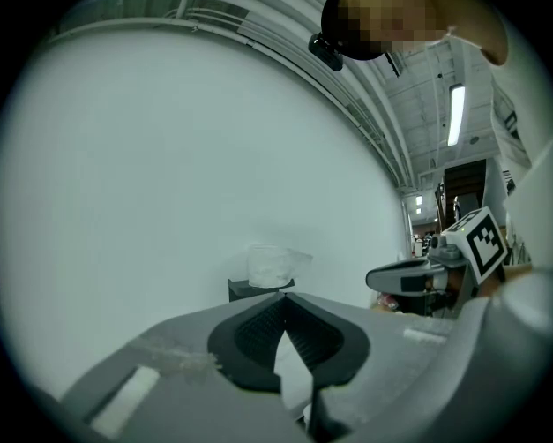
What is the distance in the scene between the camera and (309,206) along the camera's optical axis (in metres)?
0.573

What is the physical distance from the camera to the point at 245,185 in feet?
1.385

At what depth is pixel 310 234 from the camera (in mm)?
553

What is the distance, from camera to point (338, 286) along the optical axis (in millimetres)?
617

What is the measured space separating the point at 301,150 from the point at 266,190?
0.324 m

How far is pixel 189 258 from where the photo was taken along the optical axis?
0.303 meters

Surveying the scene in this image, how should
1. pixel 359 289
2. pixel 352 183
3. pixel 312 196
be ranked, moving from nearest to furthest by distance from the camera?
pixel 312 196, pixel 359 289, pixel 352 183

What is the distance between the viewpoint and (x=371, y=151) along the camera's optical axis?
152.1 centimetres

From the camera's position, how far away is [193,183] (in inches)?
13.15

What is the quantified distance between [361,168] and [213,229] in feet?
4.248

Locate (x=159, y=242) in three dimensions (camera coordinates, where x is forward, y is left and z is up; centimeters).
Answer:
(26.8, 29.1, -5.1)

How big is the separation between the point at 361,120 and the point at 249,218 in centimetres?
192.8

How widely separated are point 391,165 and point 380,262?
77.20 inches

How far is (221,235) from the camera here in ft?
1.179

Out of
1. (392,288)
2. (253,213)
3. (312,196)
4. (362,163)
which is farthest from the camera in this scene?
(362,163)

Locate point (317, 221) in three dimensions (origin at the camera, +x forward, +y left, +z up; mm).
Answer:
(591, -189, 2)

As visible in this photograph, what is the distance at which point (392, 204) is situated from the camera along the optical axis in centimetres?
167.6

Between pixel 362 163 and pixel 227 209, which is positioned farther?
pixel 362 163

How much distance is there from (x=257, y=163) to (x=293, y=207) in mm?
216

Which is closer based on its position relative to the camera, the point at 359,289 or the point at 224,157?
the point at 224,157

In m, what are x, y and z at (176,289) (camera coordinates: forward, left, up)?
(0.272, 0.253, -0.173)

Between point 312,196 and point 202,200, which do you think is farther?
point 312,196

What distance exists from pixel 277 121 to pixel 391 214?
1920 millimetres
